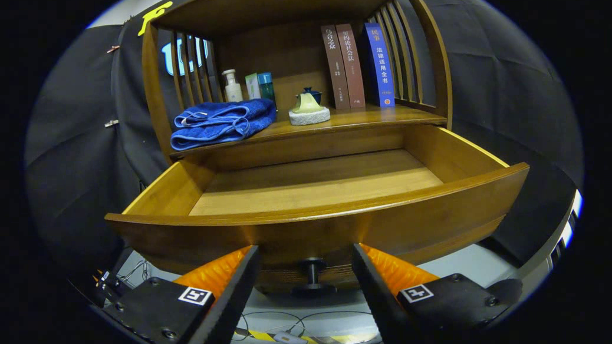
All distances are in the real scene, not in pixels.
**Question:** Next, the distance between the point at (165, 284) and the point at (154, 249).
**Answer:** The actual distance between the point at (165, 284) and the point at (154, 249) is close to 13cm.

**Question:** distance from camera to the point at (221, 283)?
**Answer:** The distance from the camera to the point at (221, 283) comes out to 8cm.

**Question:** Is the blue towel located at (219, 123) set back farther from the camera than the point at (391, 172)?
**Answer:** No.

